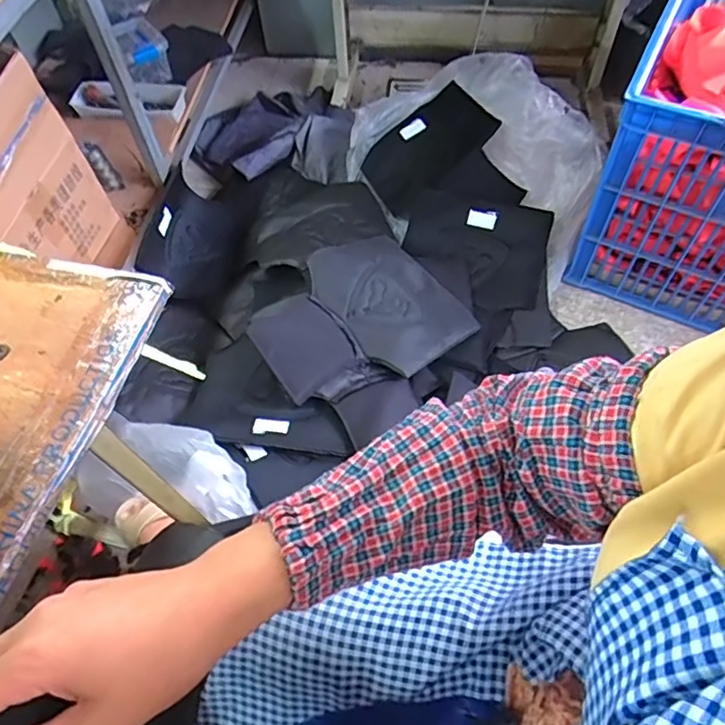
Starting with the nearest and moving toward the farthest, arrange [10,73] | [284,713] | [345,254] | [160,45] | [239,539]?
1. [239,539]
2. [284,713]
3. [10,73]
4. [345,254]
5. [160,45]

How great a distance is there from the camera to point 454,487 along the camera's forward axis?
12.96 inches

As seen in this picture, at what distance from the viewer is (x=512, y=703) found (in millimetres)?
432

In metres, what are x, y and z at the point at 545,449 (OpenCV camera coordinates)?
(0.103, 0.049, 0.321)

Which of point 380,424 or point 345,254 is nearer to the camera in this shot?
point 380,424

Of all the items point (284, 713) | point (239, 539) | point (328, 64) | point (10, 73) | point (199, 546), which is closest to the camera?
point (239, 539)

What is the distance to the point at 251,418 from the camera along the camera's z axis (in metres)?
1.128

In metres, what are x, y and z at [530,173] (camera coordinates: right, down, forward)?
(0.404, -0.453, 1.372)

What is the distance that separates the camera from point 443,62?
6.361ft

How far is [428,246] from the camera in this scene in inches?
53.38

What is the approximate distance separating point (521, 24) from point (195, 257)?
112.1cm

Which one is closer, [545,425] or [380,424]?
[545,425]

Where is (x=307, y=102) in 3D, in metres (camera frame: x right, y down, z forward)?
(-0.176, -0.835, 1.834)

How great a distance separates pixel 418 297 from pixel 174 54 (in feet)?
3.438

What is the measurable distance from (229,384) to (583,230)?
33.38 inches

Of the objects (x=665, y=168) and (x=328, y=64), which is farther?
(x=328, y=64)

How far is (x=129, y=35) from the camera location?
158.8cm

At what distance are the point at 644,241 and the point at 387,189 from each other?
60.3cm

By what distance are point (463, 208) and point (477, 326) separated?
12.33 inches

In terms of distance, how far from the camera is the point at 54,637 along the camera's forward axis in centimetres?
26.0

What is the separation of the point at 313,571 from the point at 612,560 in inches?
6.02

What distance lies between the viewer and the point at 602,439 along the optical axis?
0.288m

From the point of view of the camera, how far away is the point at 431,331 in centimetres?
121.9
